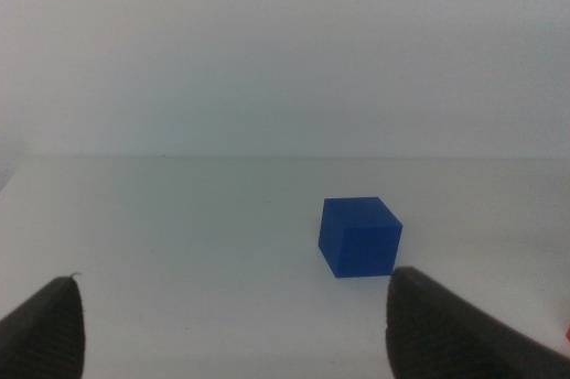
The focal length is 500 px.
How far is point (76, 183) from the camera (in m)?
0.57
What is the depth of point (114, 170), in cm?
60.7
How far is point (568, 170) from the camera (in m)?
0.65
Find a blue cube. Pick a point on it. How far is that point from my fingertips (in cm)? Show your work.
Where the fingertips would meet: at (234, 310), depth ≈ 11.9 cm
Blue cube: at (362, 228), depth ≈ 40.7 cm
Forward = object depth - fingertip depth = 40.7 - 11.9 = 28.8 cm
Right of the fingertips ≈ 11.3 cm
Down from the fingertips ≈ 0.8 cm
Straight-line distance = sqrt(forward^2 + right^2 + down^2) = sqrt(28.8^2 + 11.3^2 + 0.8^2) = 30.9 cm
